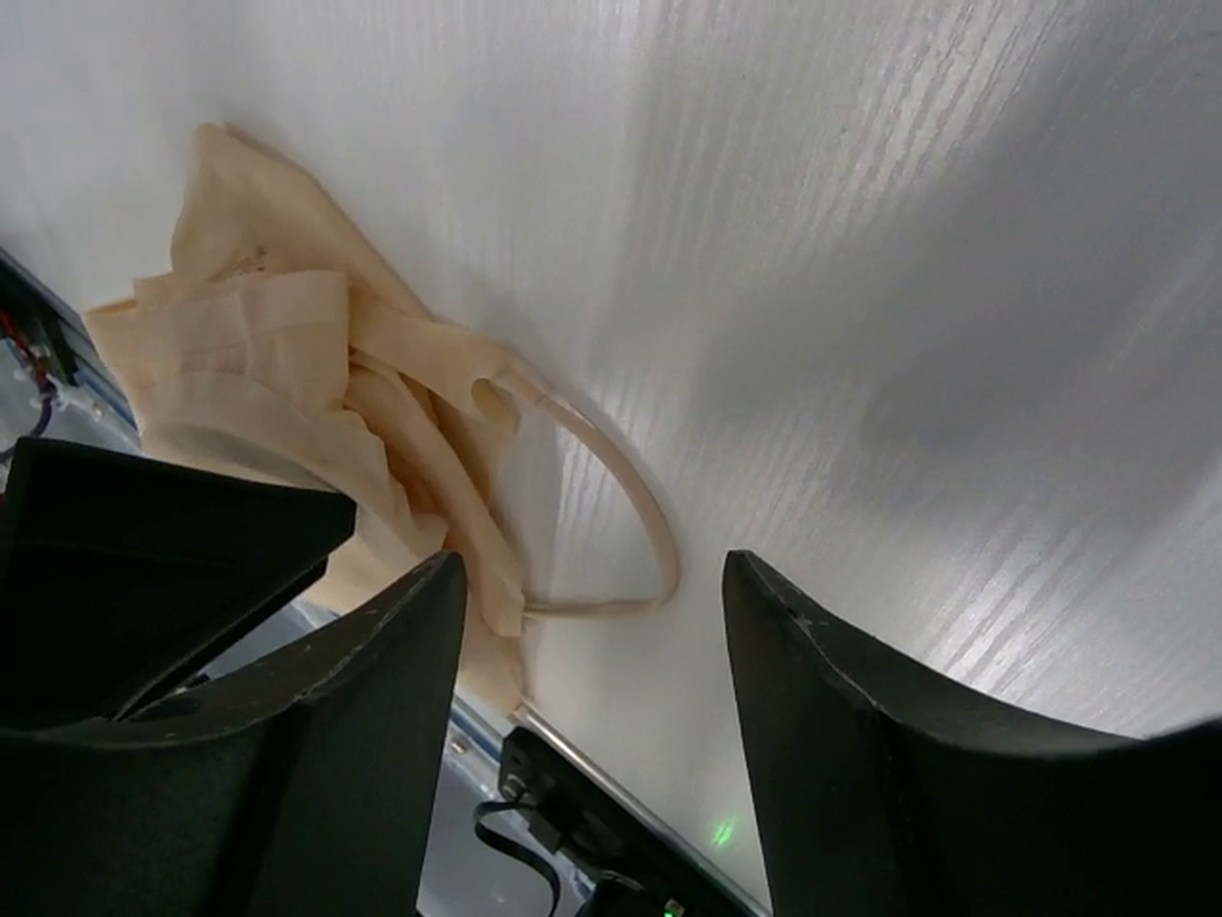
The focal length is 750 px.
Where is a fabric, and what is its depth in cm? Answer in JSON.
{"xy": [281, 362], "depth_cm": 21.8}
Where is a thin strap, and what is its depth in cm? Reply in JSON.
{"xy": [516, 381], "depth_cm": 20.5}
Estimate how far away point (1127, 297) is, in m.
0.107
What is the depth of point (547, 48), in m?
0.147
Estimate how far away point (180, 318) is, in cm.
23.9
